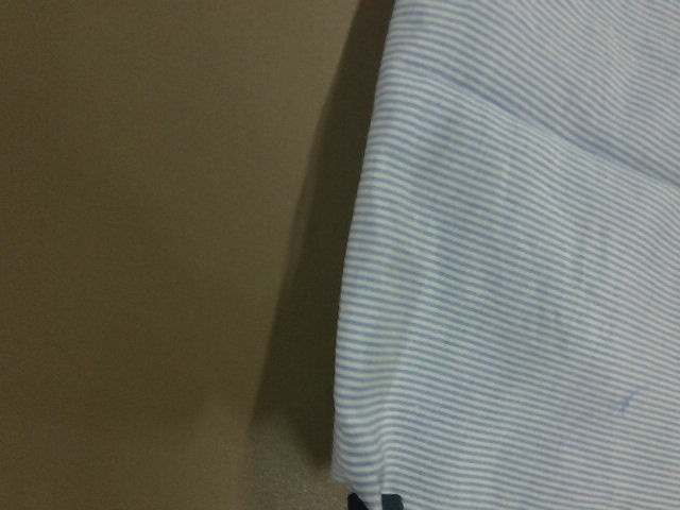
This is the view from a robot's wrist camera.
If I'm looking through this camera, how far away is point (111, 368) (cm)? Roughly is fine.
about 14 centimetres

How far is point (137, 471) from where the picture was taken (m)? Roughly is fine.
about 0.15 metres

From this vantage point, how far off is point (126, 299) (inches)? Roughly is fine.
about 6 inches

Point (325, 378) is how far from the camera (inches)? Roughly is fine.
about 6 inches

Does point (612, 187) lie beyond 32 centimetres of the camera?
no

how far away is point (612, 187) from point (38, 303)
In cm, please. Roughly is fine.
about 19 centimetres

